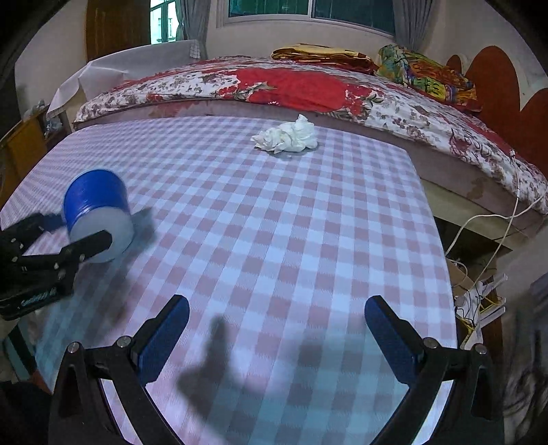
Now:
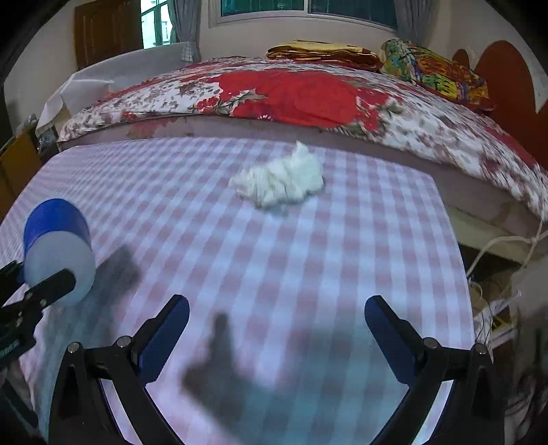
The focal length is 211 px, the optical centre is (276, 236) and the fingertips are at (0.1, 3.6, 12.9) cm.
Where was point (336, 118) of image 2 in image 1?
[330, 105]
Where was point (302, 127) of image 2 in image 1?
[302, 111]
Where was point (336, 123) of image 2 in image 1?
[330, 109]
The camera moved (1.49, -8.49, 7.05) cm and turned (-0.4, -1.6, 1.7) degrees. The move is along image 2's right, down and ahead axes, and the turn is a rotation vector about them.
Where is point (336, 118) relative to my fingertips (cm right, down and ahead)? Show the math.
In image 1: (330, 105)
Lens distortion: too large to triangulate
Depth by eye ≈ 26.8 cm
Right of the camera ≈ 8.9 cm
Down from the camera ≈ -17.5 cm
From the fingertips = (right, down, depth) − fingertips = (8.9, -17.5, 26.8) − (0.1, 3.6, 12.9) = (8.8, -21.1, 13.9) cm
Between the fingers? no
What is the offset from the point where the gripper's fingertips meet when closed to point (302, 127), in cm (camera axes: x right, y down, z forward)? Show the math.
In image 1: (302, 111)
Lens distortion: too large to triangulate
Depth by eye ≈ 29.3 cm
Right of the camera ≈ 4.0 cm
Down from the camera ≈ -16.8 cm
From the fingertips = (right, down, depth) − fingertips = (4.0, -16.8, 29.3) − (0.1, 3.6, 12.9) = (3.9, -20.4, 16.4) cm
Between the fingers? no
